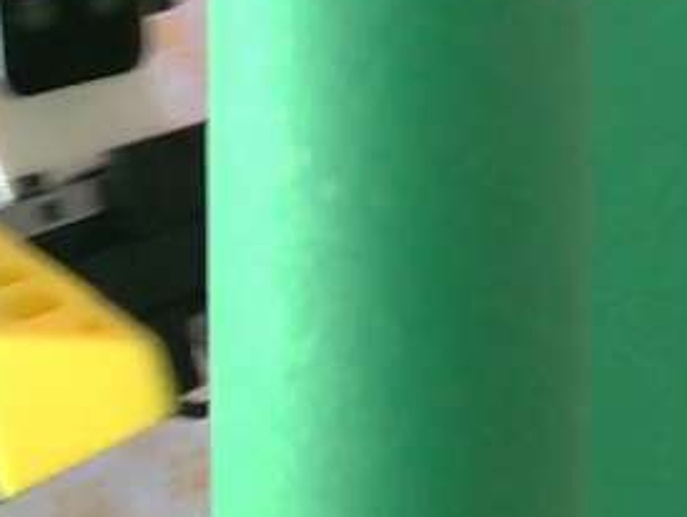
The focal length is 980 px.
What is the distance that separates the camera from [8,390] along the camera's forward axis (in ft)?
0.60

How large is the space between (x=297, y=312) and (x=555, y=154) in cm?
1.6

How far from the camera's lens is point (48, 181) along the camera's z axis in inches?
10.33

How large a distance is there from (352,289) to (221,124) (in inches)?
0.44

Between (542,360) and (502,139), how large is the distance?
0.038ft

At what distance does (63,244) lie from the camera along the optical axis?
253mm

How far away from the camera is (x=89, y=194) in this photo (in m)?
0.26

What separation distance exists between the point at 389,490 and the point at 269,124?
19 mm

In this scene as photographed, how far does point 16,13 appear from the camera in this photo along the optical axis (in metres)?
0.23

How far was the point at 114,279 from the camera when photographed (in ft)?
0.84

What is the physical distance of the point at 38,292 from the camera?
19.4cm

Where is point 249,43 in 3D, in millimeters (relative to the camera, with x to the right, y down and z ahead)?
(-5, -11, 49)

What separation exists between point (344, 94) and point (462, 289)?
0.036ft

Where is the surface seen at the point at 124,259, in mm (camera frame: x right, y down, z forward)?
(-57, 0, 258)

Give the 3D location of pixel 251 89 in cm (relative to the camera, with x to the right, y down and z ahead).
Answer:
(-0.4, -0.8, 4.9)

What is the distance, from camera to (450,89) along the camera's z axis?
47 millimetres

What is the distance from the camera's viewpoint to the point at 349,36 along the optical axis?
1.85 inches
